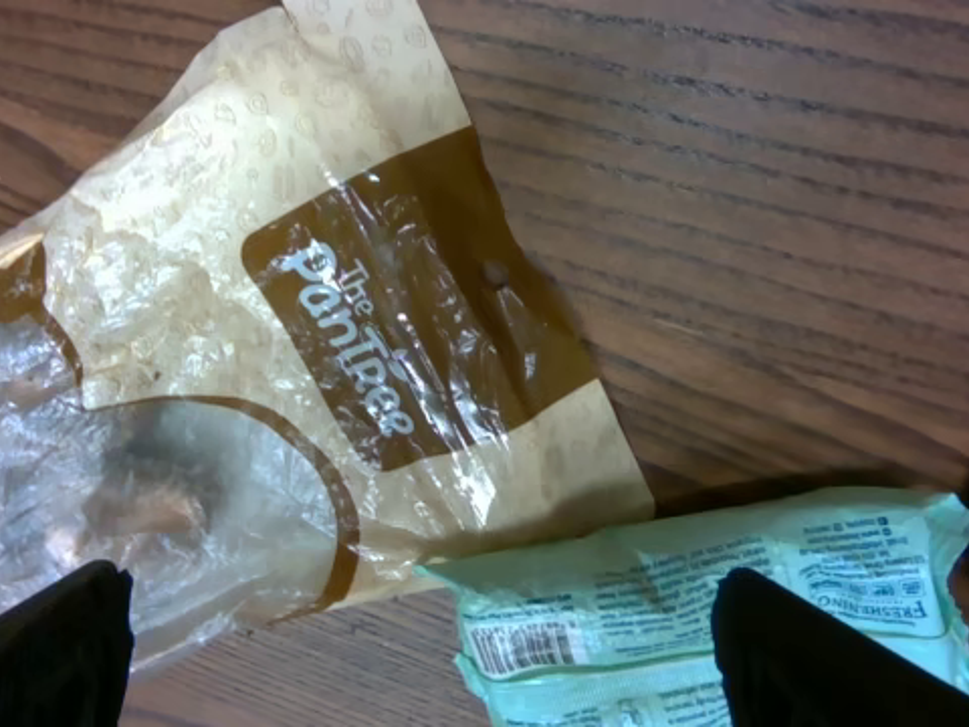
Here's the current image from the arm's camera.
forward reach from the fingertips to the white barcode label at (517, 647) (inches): 1.8
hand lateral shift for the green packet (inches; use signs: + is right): 1.4
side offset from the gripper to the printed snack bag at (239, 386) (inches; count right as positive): -2.0
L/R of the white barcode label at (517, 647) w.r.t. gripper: right
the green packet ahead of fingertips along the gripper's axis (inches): 1.7
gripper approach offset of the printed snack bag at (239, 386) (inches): 2.9
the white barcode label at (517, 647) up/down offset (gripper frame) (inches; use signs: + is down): 2.4
